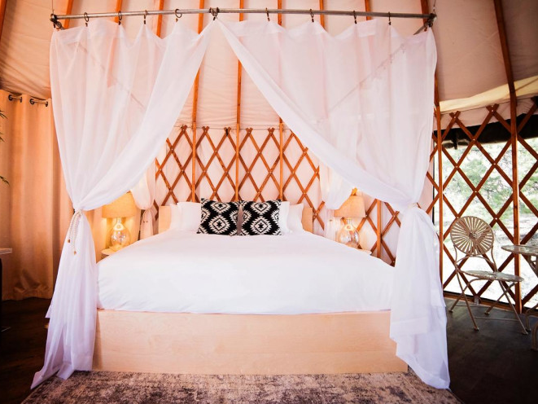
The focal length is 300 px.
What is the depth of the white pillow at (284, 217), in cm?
325.4
